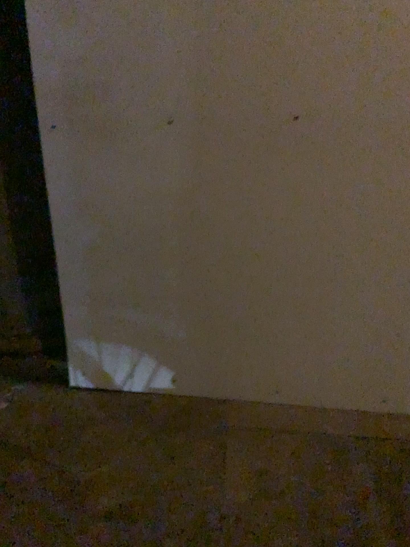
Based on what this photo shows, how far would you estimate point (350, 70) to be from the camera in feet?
4.56

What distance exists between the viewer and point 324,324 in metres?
1.73

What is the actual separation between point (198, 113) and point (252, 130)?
18 cm

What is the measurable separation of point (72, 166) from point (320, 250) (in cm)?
92

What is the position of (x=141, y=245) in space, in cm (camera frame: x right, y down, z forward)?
(-23, -8, 168)

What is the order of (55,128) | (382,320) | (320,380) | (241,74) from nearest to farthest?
(241,74) → (55,128) → (382,320) → (320,380)

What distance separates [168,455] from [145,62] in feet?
4.29

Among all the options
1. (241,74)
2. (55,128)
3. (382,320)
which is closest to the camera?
(241,74)

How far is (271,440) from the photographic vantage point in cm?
166

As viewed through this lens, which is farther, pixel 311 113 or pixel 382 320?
pixel 382 320

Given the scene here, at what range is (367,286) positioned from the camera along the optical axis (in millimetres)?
1651

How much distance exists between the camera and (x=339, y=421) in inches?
69.0

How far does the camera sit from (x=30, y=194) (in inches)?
70.9

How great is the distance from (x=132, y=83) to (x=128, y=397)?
1.20 meters

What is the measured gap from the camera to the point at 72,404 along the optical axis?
1.85m

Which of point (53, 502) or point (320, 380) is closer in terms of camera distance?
point (53, 502)

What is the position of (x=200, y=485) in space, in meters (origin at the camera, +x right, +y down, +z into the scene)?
(-0.01, 0.70, 1.48)

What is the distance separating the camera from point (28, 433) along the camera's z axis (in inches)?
67.0

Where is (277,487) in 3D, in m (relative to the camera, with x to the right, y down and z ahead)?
(0.24, 0.71, 1.47)

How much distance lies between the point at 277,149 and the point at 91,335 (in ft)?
3.39

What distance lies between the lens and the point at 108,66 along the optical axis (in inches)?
57.1

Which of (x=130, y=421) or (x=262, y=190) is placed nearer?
(x=262, y=190)

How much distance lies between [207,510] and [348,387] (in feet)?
2.46
